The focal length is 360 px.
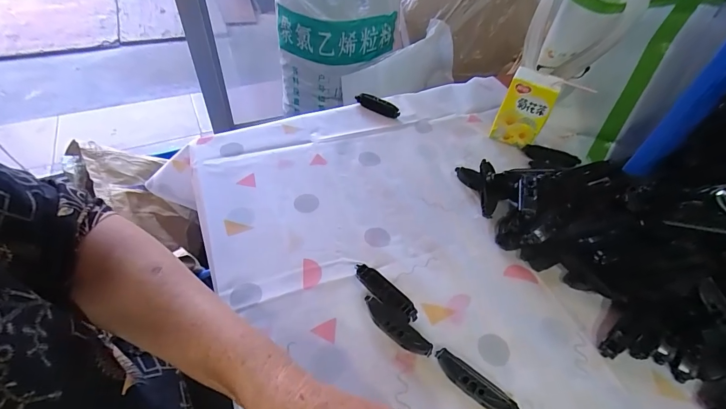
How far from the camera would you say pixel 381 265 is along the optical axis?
41.3 centimetres

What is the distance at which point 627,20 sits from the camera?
1.382 feet

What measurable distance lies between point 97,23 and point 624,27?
2.223 m

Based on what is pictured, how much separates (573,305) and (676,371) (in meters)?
0.102

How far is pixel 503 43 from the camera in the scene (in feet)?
3.286

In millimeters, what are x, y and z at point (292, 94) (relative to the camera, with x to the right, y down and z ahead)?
(-212, -329, 1089)

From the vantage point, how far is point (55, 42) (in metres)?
1.683

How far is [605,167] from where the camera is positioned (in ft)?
1.540

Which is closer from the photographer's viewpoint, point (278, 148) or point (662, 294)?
point (662, 294)

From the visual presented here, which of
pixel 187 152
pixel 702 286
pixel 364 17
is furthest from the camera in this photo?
pixel 364 17

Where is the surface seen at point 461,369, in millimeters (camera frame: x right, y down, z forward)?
(91, 152, 335)

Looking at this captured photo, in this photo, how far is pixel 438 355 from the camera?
35.1cm

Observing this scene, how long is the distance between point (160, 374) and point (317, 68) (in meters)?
0.850

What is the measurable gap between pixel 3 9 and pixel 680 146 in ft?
8.750

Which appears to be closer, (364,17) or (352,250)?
(352,250)

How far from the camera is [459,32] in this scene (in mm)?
991

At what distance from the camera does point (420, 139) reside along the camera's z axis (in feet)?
1.833

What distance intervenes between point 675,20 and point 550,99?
15.1 cm

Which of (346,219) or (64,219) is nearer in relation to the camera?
(64,219)

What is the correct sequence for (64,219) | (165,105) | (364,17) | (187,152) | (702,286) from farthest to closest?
1. (165,105)
2. (364,17)
3. (187,152)
4. (702,286)
5. (64,219)

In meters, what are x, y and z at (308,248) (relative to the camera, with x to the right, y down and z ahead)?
(-0.063, 0.051, 0.425)

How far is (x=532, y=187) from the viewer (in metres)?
0.443

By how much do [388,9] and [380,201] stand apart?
0.797 meters
